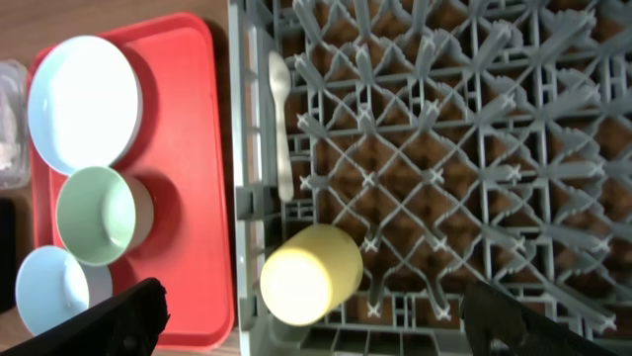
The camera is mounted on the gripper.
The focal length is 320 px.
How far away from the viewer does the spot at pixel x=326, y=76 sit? 341 mm.
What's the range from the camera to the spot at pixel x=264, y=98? 319 mm.
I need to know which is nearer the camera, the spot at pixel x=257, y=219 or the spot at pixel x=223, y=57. The spot at pixel x=257, y=219.
